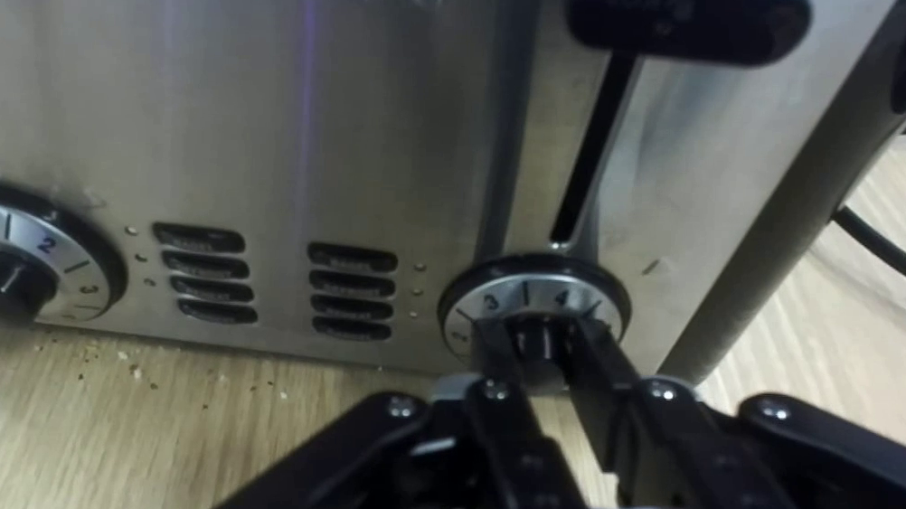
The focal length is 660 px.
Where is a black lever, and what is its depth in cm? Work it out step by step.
Location: (688, 18)
Endpoints: (565, 10), (811, 22)
Size in the image = √((811 − 565)² + (22 − 10)²) = 246 px
Actual size ≈ 3.2 cm
Distance = focal length × actual size / size in the image = 660 × 3.2 / 246 = 8.6 cm
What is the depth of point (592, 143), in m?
0.13
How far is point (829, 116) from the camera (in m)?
0.12
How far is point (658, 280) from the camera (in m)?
0.16
